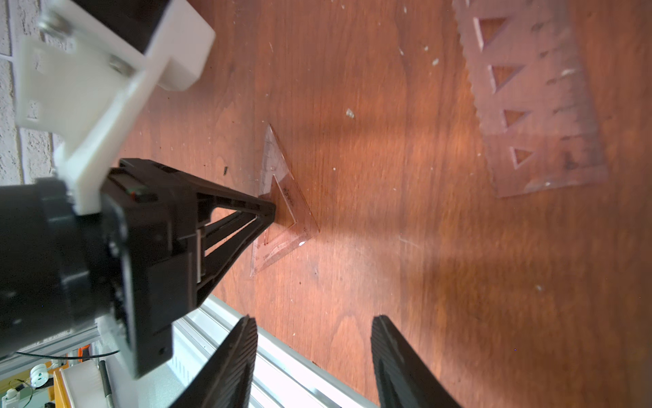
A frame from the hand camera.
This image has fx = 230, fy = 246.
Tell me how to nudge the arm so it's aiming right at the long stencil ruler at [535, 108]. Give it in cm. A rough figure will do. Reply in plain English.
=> Just 8 cm right and 8 cm up.
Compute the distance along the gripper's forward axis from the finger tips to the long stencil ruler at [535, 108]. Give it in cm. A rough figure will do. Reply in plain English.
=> 3 cm in the pointing direction.
